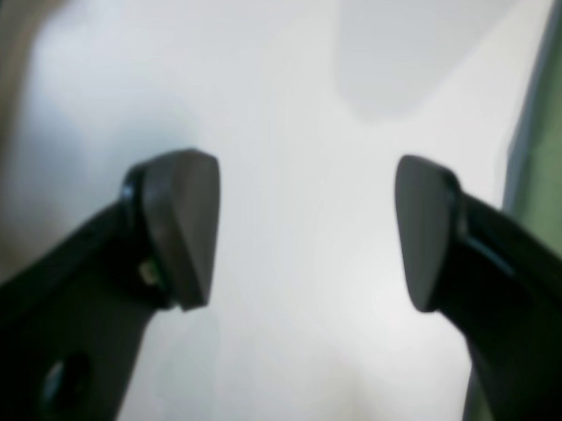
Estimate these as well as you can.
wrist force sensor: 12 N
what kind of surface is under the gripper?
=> A smooth, plain white surface, likely a tabletop.
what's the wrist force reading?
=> 12 N
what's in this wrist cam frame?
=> Two dark gripper fingers, held apart over a plain white surface, with a blurry green strip along the right edge and a dark brownish area at the upper left.
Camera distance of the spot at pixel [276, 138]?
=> 8.9 inches.
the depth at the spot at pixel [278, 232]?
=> 8.7 inches.
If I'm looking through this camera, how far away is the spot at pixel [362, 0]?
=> 9.5 inches.
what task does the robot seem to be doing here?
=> No clear task is visible; the gripper is just open with nothing between its fingers.
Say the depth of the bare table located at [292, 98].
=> 9.0 inches.
